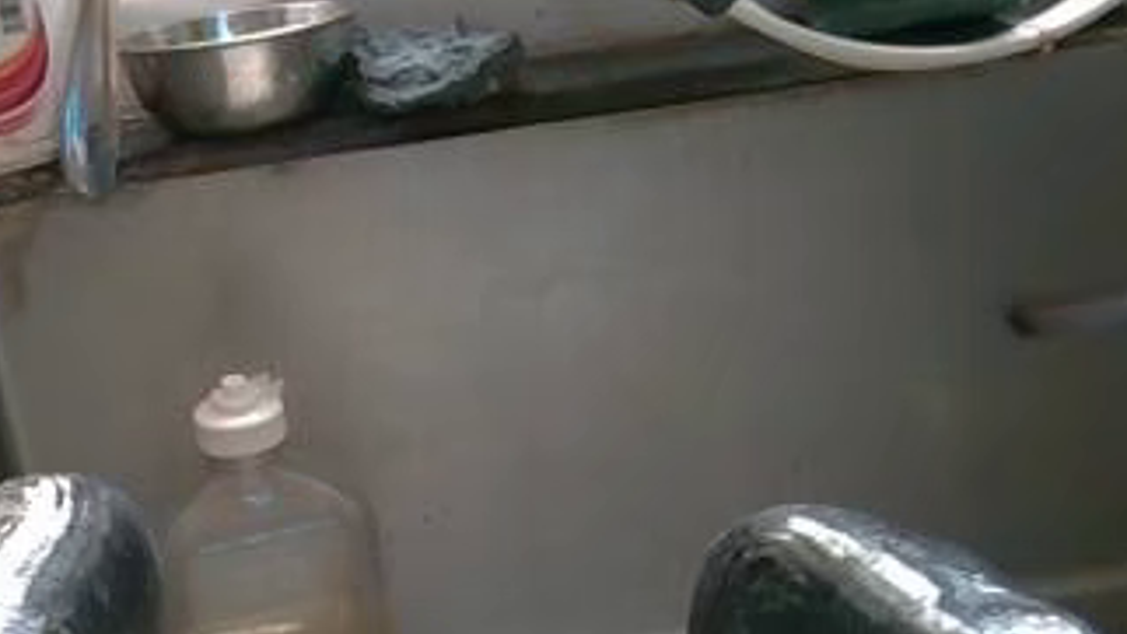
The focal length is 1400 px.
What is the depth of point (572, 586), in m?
0.573
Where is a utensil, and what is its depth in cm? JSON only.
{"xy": [236, 71], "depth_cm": 47.5}
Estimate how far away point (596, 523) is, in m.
0.562
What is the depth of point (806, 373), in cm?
54.0
